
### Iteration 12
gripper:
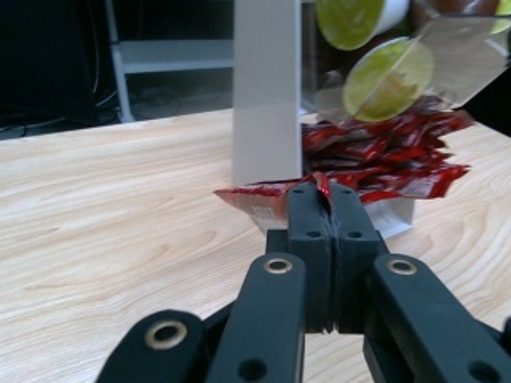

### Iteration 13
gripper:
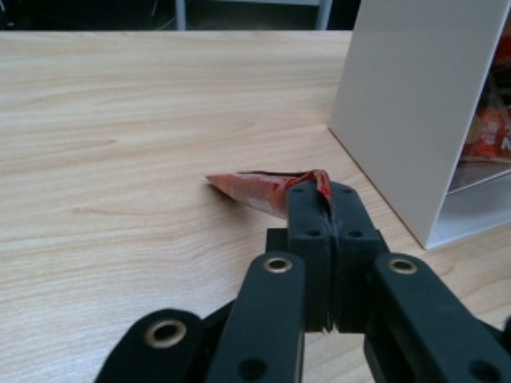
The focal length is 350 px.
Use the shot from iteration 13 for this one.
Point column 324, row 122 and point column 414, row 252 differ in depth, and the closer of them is point column 414, row 252.
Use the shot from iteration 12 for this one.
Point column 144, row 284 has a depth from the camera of 266 mm.
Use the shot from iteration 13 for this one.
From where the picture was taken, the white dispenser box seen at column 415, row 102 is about 181 mm away.
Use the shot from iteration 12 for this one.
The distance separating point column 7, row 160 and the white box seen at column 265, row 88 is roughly 301 mm.
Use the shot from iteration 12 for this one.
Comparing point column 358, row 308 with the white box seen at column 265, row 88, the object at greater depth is the white box seen at column 265, row 88.
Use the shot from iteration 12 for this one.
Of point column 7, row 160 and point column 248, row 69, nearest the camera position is point column 248, row 69.
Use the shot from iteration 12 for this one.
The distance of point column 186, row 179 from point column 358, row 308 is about 316 mm.
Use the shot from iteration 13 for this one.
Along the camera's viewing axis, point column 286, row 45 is 380 mm out.
